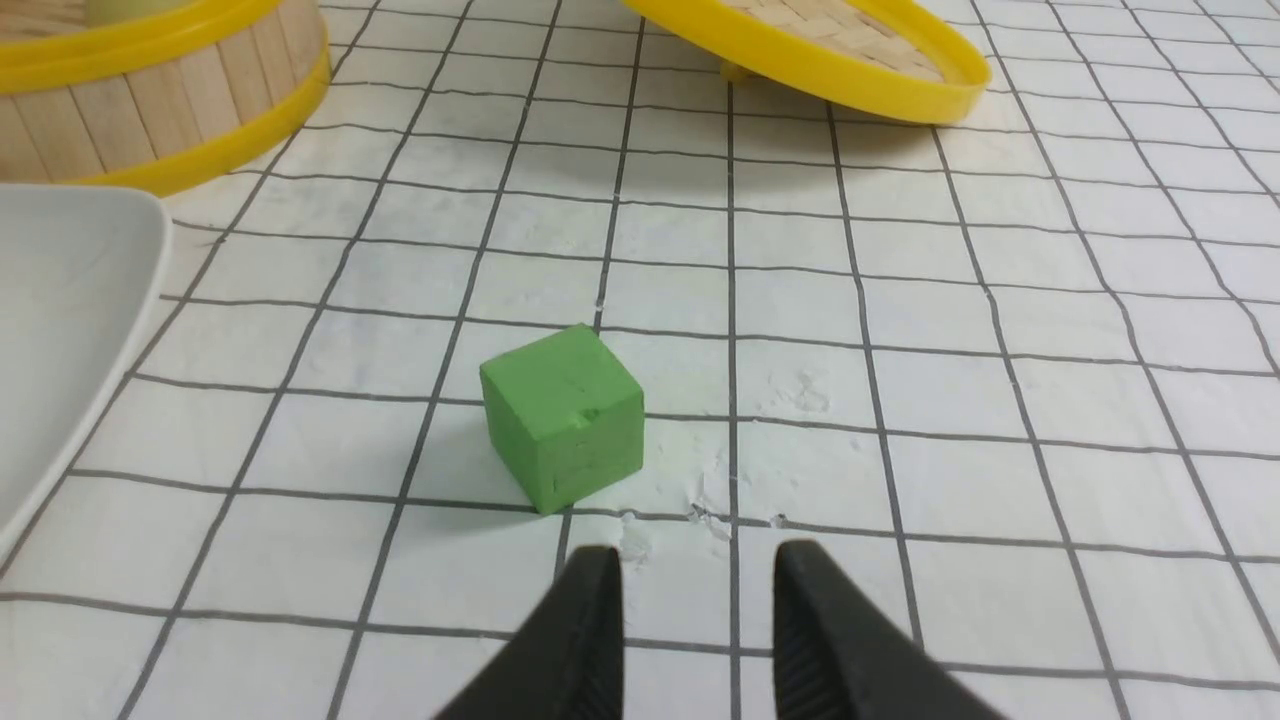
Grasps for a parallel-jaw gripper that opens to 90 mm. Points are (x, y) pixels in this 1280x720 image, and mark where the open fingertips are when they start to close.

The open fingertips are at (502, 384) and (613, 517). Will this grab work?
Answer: Yes

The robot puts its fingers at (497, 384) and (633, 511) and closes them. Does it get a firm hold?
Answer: Yes

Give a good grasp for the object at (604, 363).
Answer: [[454, 505], [656, 386]]

